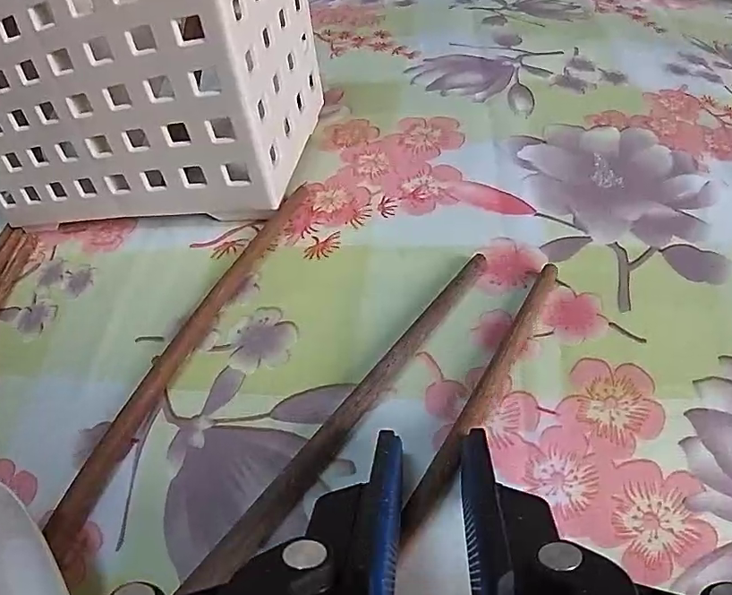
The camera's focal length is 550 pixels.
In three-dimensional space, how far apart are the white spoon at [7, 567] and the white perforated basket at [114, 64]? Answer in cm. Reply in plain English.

The 3D distance between the white spoon at [7, 567] and the white perforated basket at [114, 64] comes to 14.5 centimetres.

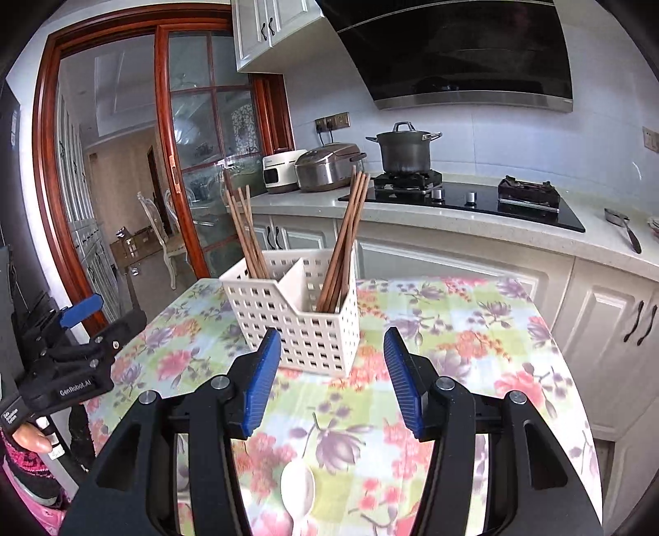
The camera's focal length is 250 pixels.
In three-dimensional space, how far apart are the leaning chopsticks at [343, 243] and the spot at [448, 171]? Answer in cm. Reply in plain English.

The 3D distance between the leaning chopsticks at [343, 243] and the spot at [448, 171] comes to 101.0 centimetres.

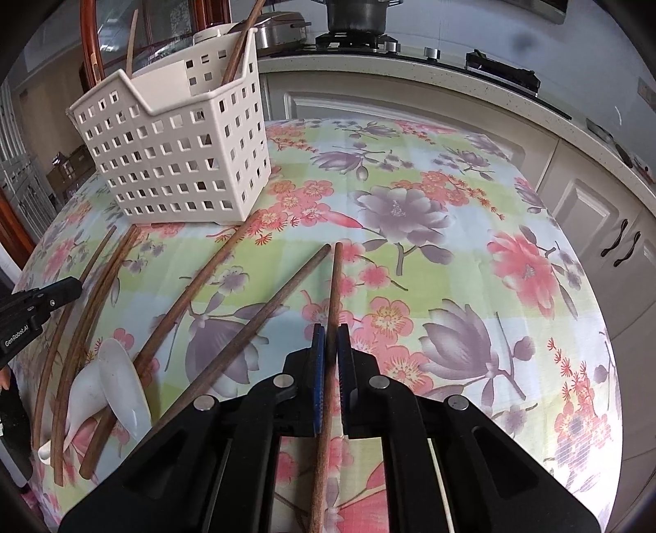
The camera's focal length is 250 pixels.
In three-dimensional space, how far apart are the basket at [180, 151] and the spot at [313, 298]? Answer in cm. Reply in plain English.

The 3D distance between the basket at [180, 151] and the spot at [313, 298] comes to 13.4 centimetres.

